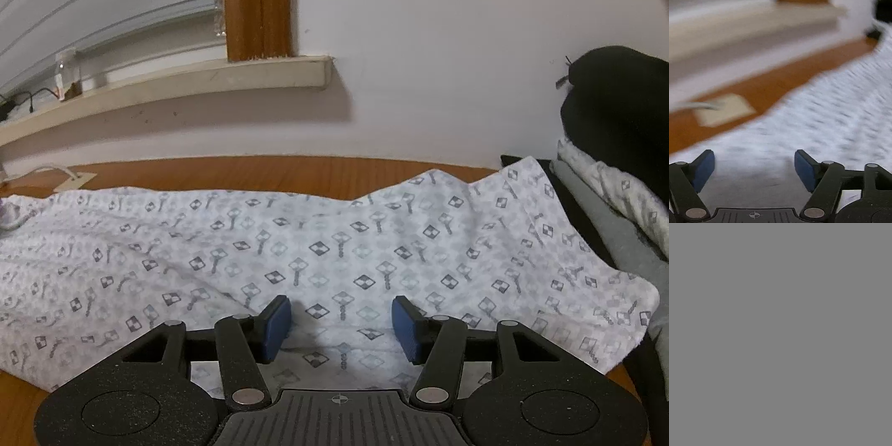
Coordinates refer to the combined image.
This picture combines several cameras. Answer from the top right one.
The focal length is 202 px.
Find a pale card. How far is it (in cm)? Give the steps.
Location: (723, 109)
Endpoints: (697, 119), (747, 101)
Apparent size = √((747 - 697)² + (119 - 101)²) = 53 px
Real size ≈ 7.6 cm
Depth = focal length · real size / apparent size = 202 · 7.6 / 53 = 29.0 cm
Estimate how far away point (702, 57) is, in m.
0.296
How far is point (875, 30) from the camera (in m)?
0.580
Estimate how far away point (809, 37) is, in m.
0.417
